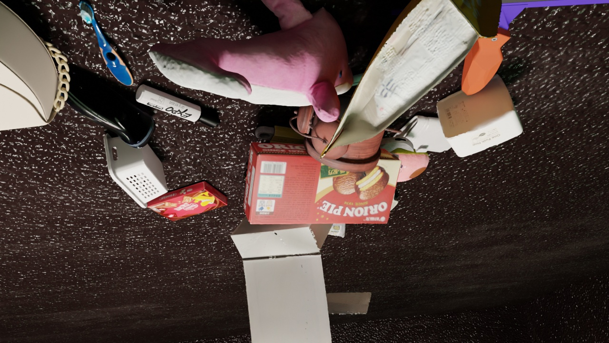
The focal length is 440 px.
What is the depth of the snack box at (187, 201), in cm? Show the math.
Endpoints: (154, 211), (219, 191)
Actual span ≈ 13.8 cm
Span in the image = sqrt((219 - 154)^2 + (211 - 191)^2) = 68 px
Depth = focal length * actual span / span in the image = 440 * 13.8 / 68 = 89.3 cm
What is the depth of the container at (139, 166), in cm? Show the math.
Endpoints: (106, 133), (154, 198)
Actual span ≈ 13.0 cm
Span in the image = sqrt((154 - 106)^2 + (198 - 133)^2) = 81 px
Depth = focal length * actual span / span in the image = 440 * 13.0 / 81 = 70.6 cm
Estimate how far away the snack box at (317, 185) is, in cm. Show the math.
Endpoints: (244, 184), (396, 184)
Actual span ≈ 23.9 cm
Span in the image = 396 - 244 = 152 px
Depth = focal length * actual span / span in the image = 440 * 23.9 / 152 = 69.2 cm
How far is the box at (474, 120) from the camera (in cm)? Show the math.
Endpoints: (443, 133), (512, 102)
Actual span ≈ 12.4 cm
Span in the image = sqrt((512 - 443)^2 + (133 - 102)^2) = 76 px
Depth = focal length * actual span / span in the image = 440 * 12.4 / 76 = 71.8 cm
